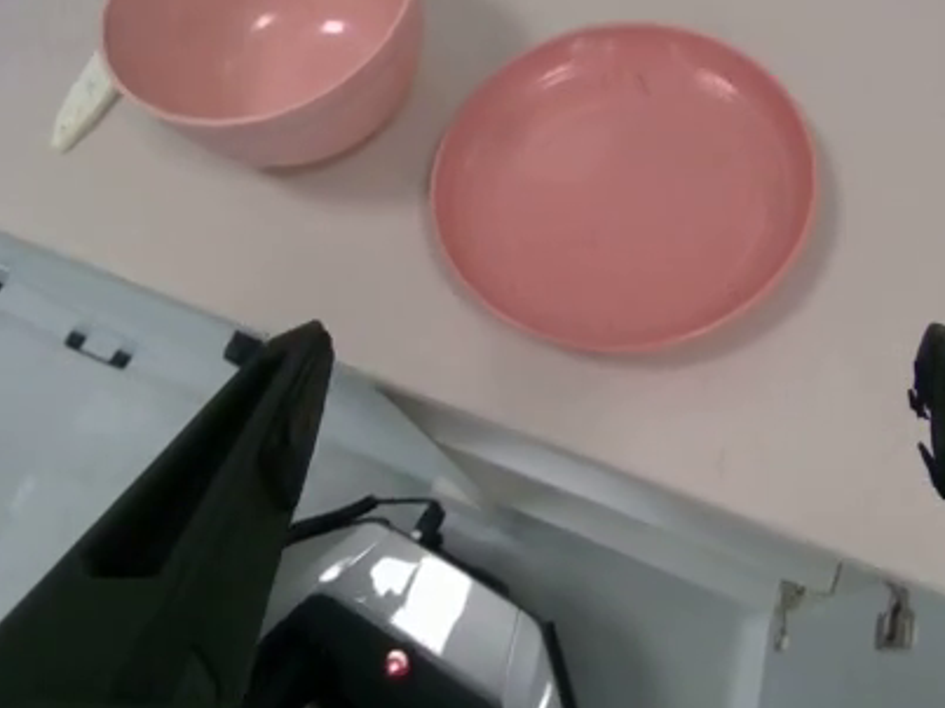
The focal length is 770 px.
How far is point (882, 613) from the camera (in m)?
0.422
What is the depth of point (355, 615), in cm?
87.0
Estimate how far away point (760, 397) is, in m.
0.313
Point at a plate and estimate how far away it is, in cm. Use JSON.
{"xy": [624, 184], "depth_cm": 36.1}
